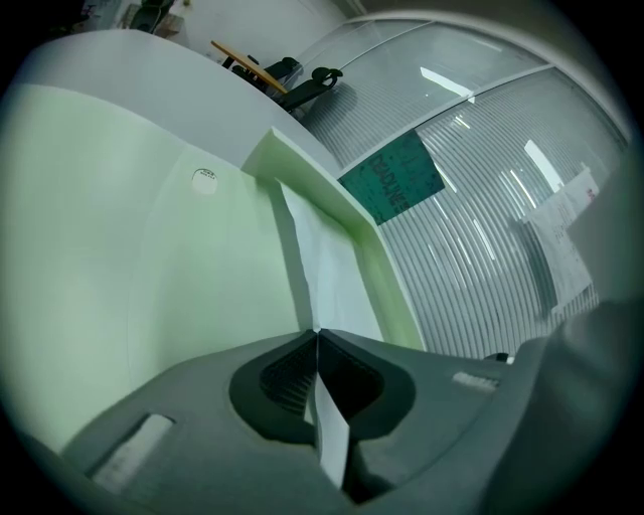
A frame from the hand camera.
Checking: how far is the book at <394, 180> from my camera right now in centimeters? Just the number.
Answer:
34.2
Which has the larger distance to the camera, the point at <324, 199> or the point at <362, 123>?
Answer:
point at <362, 123>
How far back is the point at <419, 261> relative to the point at <411, 148>, as seen by the camera in centimeters? Just the number.
Answer:
18.4
distance the book at <394, 180> and the point at <324, 199>
Measure in centimeters. Just the number.
Answer:
27.9
how far away is the point at <416, 226> from the point at <436, 282>
Measure in centimeters. Just the number.
Answer:
20.4
Quick one: depth of the point at <416, 226> in centimeters? Just the number.
Answer:
48.7
